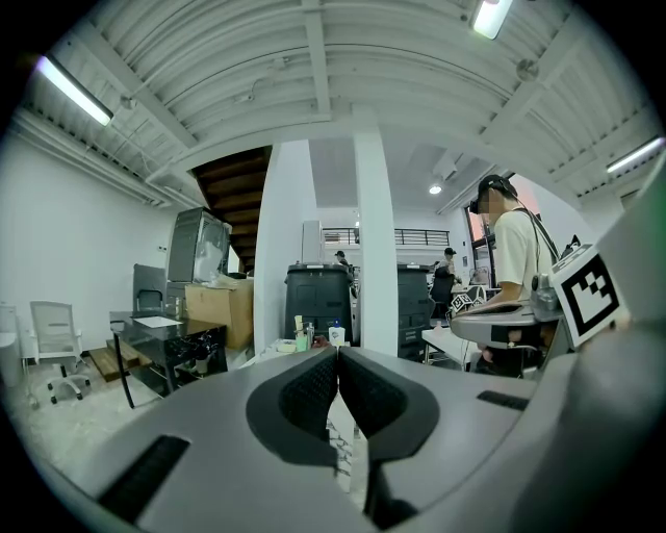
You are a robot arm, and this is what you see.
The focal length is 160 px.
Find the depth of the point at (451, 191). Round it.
approximately 5.5 metres

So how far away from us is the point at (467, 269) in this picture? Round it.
approximately 5.7 metres

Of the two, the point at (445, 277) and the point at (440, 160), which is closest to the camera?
the point at (445, 277)

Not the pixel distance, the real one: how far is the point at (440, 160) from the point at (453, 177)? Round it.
approximately 1.1 metres

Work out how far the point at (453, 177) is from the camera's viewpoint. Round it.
approximately 4.7 metres

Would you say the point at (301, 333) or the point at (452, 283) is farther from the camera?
the point at (452, 283)

